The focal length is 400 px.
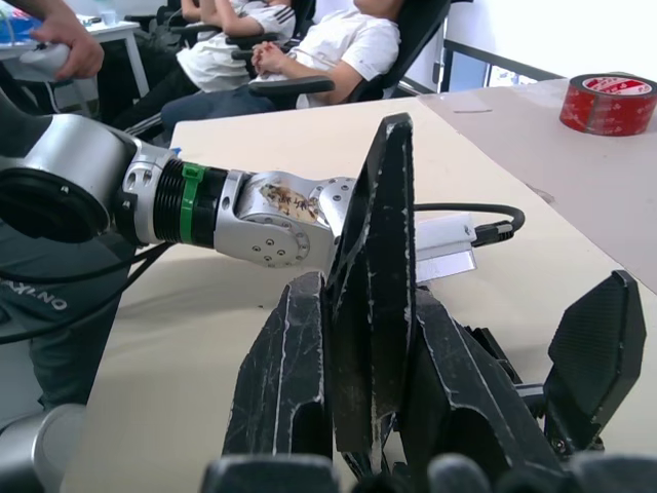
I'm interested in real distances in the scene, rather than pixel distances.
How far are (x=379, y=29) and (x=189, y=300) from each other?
1.367 metres

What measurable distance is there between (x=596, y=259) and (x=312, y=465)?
1.140 ft

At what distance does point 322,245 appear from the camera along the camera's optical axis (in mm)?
268

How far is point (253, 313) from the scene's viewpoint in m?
0.290

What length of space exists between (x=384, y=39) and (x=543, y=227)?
4.096ft

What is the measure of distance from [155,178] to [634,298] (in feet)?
0.789

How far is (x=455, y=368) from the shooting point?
62 millimetres

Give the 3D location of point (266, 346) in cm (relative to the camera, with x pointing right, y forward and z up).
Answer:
(-1.1, 6.6, -1.6)

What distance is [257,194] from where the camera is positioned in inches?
10.13

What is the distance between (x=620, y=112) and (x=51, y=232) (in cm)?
60.6

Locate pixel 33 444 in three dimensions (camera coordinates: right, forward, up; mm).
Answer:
(-211, 279, -137)

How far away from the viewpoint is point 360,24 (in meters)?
1.387

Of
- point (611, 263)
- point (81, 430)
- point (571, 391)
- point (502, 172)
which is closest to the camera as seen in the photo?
point (571, 391)

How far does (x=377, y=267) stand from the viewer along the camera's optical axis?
0.216 feet

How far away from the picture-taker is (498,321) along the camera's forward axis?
0.886 feet

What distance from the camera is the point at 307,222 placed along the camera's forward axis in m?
0.255

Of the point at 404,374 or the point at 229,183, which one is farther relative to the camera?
the point at 229,183

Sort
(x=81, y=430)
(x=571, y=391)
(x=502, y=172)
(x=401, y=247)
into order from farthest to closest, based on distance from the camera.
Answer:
(x=502, y=172), (x=81, y=430), (x=571, y=391), (x=401, y=247)

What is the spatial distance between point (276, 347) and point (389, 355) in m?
0.019

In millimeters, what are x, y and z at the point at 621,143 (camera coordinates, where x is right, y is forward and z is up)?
(362, 494, 132)

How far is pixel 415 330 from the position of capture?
0.069 m

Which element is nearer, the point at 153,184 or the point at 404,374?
the point at 404,374

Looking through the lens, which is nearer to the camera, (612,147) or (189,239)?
(189,239)
